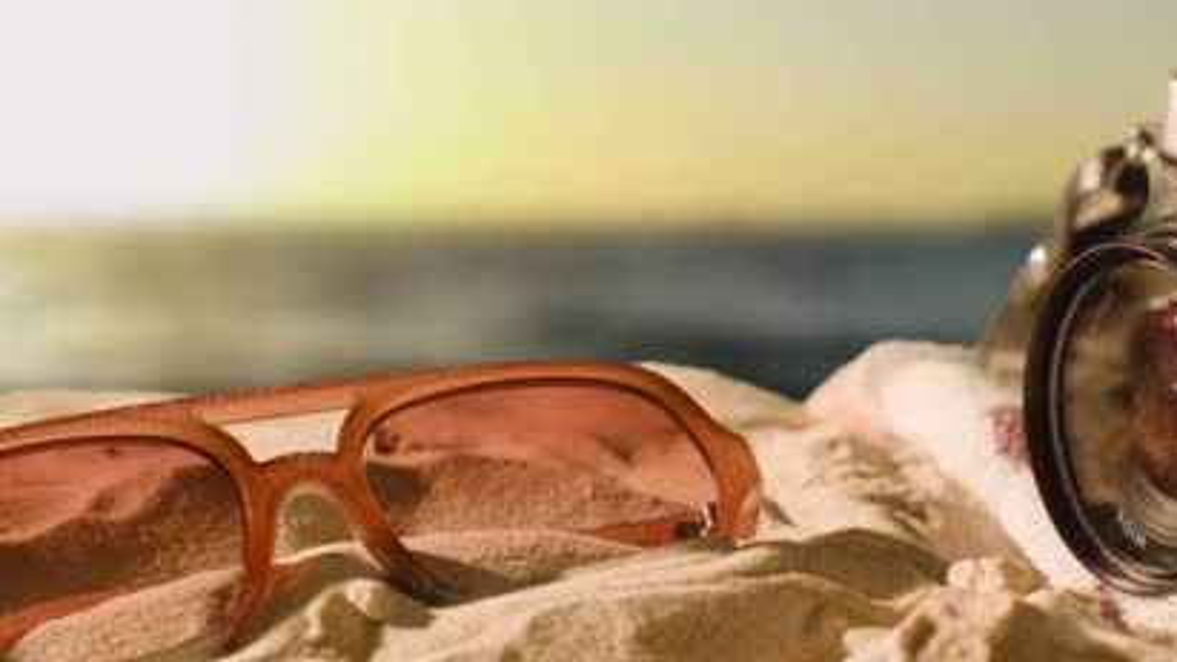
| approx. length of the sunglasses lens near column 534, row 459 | 6.0 cm |
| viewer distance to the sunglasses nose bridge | 42.6 cm |
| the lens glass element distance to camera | 44.9 cm |
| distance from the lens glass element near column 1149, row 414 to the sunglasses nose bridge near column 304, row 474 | 14.5 cm |
